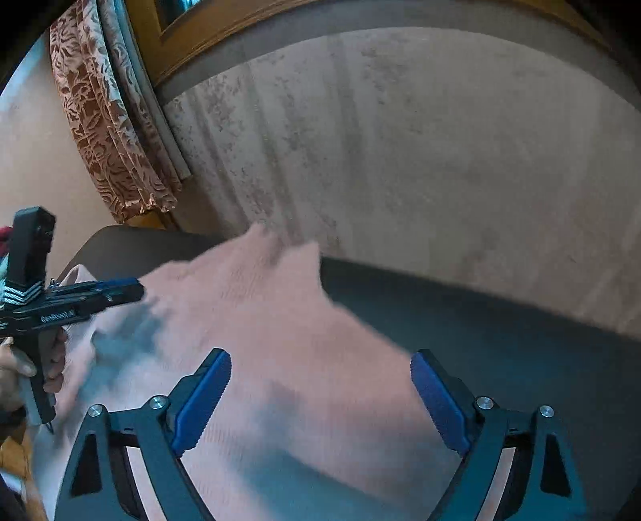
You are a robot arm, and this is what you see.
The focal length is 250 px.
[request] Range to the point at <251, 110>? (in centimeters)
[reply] ~36.1 centimeters
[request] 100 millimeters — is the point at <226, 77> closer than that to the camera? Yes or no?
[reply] no
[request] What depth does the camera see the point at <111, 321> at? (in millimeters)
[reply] ~220 millimeters
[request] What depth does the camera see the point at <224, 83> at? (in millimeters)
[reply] ~324 millimeters
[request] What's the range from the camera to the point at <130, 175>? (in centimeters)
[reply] ~42.4 centimeters
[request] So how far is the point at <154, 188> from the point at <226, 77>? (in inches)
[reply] ~11.6 inches
